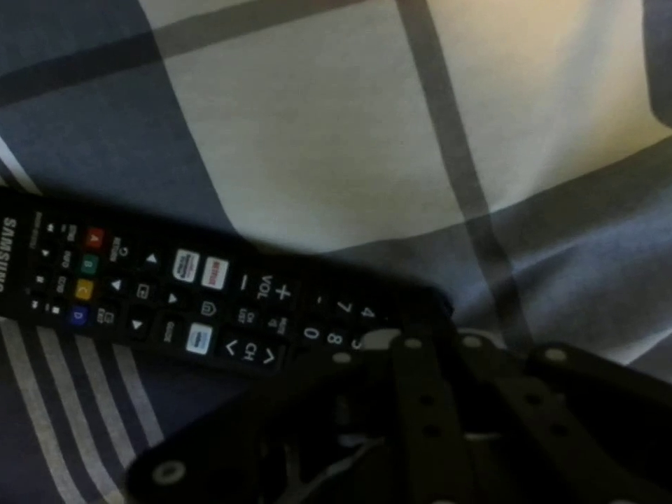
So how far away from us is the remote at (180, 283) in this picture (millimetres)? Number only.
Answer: 173
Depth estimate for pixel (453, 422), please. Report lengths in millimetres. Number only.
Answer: 92
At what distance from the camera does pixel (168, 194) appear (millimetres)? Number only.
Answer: 171
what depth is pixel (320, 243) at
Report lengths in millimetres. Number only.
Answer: 175
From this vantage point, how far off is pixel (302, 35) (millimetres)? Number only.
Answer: 160
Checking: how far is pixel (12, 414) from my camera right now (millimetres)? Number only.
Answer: 174
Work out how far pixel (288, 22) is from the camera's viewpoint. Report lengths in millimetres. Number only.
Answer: 159
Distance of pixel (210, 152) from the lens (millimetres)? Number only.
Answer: 167
